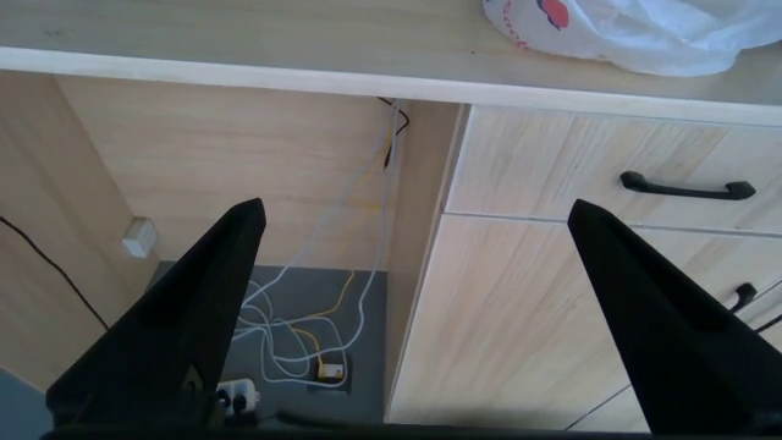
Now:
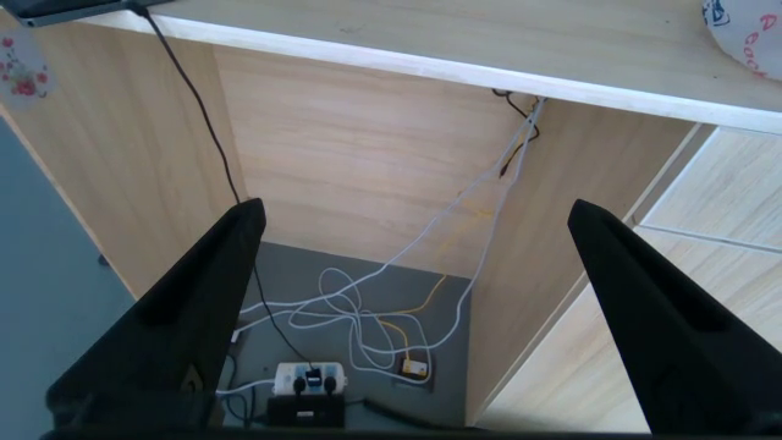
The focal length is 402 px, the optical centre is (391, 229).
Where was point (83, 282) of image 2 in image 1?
out of view
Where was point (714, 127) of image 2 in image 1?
[470, 106]
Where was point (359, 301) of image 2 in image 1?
[270, 310]
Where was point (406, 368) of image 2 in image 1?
[321, 373]
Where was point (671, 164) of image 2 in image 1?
[454, 146]
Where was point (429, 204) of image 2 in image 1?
[324, 203]
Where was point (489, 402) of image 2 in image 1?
[391, 398]
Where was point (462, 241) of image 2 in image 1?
[367, 236]
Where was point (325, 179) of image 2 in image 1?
[210, 188]
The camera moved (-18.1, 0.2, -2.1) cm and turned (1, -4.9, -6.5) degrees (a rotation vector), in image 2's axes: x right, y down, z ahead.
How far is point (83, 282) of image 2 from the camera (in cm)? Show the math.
Same point in image 1: out of view, so can't triangulate
Depth by eye ≈ 89.7 cm
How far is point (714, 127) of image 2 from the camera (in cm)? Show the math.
Same point in image 1: (470, 106)
Lens distortion: small
With the camera's turn undone = (470, 106) rotated by (-1, 4.9, 6.5) degrees = (519, 123)
Shift in x = 519 − 714 = -195 px
Pixels from centre = 519 − 391 = 128 px
Depth = (focal length × move right − pixels from centre × move ahead) / shift = (402 × (-18.1) − 128 × (-2.1)) / (-195) = (-7276.2 − (-268.8)) / (-195) = -7007.4 / (-195) = 35.9 cm
